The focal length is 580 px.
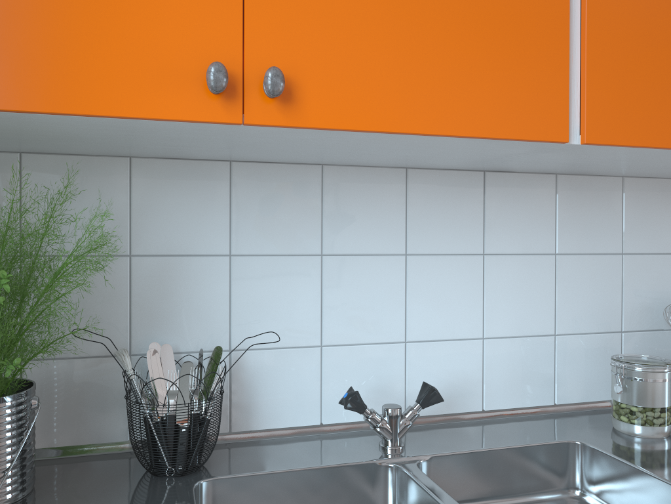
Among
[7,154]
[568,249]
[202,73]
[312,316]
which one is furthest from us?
[568,249]

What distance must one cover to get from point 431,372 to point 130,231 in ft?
2.26

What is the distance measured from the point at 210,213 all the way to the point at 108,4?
46 cm

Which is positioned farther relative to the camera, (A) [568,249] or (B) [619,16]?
(A) [568,249]

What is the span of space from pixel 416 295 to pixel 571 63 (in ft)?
1.78

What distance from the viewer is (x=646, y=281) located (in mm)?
1406

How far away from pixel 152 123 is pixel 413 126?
1.21 feet

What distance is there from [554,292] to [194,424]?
0.85m

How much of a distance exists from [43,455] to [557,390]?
1090 mm

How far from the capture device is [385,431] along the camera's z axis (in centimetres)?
108

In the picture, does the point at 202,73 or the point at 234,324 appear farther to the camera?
the point at 234,324

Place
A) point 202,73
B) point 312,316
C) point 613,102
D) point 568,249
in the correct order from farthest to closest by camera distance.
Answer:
1. point 568,249
2. point 312,316
3. point 613,102
4. point 202,73

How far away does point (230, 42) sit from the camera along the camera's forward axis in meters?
0.78

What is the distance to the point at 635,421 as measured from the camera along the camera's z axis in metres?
1.17

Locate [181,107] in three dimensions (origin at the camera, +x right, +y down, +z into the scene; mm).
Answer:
(-179, -181, 761)

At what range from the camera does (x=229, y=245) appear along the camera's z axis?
1.14m

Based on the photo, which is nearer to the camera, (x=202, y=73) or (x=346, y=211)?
(x=202, y=73)

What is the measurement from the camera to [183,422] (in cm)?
102

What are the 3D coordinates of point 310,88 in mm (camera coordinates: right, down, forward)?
(-11, -218, 806)

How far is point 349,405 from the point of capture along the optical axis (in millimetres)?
1067

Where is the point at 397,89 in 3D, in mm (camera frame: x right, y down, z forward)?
(115, -226, 842)

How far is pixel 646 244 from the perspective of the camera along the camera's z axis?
1.41 metres

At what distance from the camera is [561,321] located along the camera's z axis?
1.34 m
